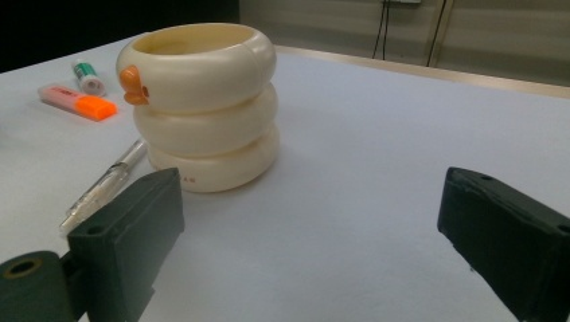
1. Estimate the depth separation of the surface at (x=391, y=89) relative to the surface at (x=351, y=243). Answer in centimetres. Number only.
17.2
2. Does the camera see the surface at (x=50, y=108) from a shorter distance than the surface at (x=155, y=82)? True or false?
false
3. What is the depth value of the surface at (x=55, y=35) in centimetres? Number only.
68.1
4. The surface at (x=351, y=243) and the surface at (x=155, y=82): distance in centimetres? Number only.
14.4
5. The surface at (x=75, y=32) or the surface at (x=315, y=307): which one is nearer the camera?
surface at (x=315, y=307)
